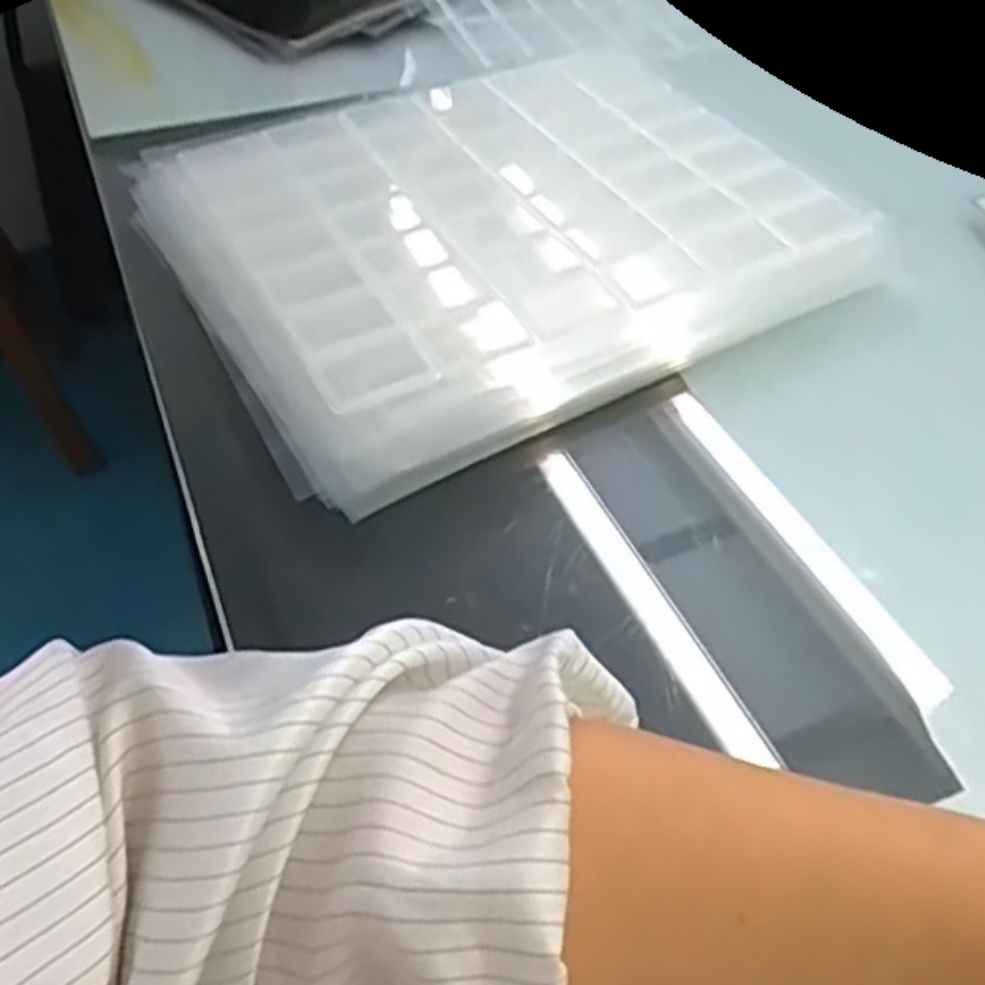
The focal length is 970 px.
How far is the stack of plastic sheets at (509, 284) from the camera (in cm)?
44.4
